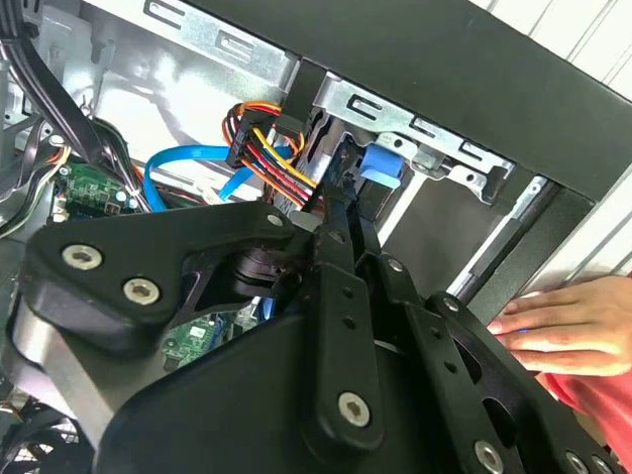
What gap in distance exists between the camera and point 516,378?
0.096 meters

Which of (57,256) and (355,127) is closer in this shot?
(57,256)

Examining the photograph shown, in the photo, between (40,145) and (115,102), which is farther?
(115,102)

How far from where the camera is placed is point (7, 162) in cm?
22.1

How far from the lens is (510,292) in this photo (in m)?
0.182

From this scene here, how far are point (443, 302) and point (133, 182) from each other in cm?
20.1

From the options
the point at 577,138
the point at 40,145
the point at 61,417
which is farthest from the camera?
the point at 61,417

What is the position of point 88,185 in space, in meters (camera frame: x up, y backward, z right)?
(0.040, -0.304, -0.174)

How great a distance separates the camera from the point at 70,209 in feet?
1.004

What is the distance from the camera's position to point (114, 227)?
0.257ft

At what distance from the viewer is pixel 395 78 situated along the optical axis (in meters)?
0.131

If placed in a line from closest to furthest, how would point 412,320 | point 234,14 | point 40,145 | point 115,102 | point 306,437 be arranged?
1. point 306,437
2. point 412,320
3. point 234,14
4. point 40,145
5. point 115,102

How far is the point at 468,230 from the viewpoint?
0.206 meters

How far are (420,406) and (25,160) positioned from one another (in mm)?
249

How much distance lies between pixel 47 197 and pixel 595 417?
76.4cm

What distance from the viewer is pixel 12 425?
1.107 feet

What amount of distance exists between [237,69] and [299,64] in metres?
0.020

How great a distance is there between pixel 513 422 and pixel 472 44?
0.362 ft

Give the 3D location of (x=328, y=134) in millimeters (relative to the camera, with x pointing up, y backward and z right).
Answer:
(46, -181, 6)

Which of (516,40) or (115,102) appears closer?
(516,40)

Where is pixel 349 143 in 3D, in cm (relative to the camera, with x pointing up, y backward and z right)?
(4.0, -17.0, 1.4)

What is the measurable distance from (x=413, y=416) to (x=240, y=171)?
20.1 cm

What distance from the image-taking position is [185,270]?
83mm
